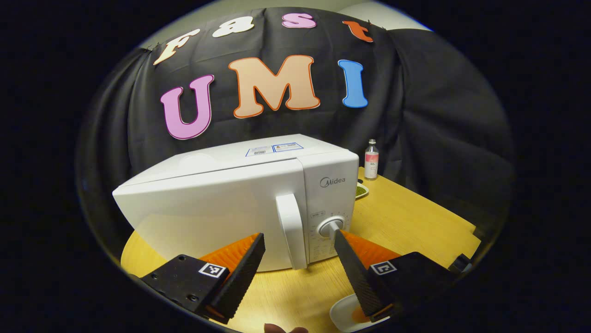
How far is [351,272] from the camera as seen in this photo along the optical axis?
78 millimetres

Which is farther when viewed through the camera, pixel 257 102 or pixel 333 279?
pixel 257 102

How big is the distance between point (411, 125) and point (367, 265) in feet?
3.15

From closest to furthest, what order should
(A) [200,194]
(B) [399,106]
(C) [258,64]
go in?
(A) [200,194], (C) [258,64], (B) [399,106]

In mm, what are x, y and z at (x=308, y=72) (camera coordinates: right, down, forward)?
(57, -460, 494)

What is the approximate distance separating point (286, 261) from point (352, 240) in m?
0.17

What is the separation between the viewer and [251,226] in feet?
0.56

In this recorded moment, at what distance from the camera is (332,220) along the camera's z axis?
19.4 cm

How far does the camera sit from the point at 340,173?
172 millimetres

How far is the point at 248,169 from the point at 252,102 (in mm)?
465

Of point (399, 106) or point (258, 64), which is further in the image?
point (399, 106)

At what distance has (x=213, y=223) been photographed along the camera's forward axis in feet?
0.52

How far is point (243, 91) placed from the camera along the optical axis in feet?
1.57

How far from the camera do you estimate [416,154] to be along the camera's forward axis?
0.70 m

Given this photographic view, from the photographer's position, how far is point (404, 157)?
2.571 ft

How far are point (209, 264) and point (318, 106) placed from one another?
0.64 metres

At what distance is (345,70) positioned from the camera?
0.52 meters

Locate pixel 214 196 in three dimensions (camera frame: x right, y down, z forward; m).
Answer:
(-0.091, 0.035, 0.147)

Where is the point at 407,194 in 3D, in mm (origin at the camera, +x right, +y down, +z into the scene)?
(443, 113, 455)

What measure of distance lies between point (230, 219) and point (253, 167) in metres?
0.08

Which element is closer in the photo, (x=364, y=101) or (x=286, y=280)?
(x=286, y=280)

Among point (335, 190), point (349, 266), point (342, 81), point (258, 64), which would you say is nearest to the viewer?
point (349, 266)

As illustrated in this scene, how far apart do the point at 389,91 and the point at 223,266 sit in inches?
37.73
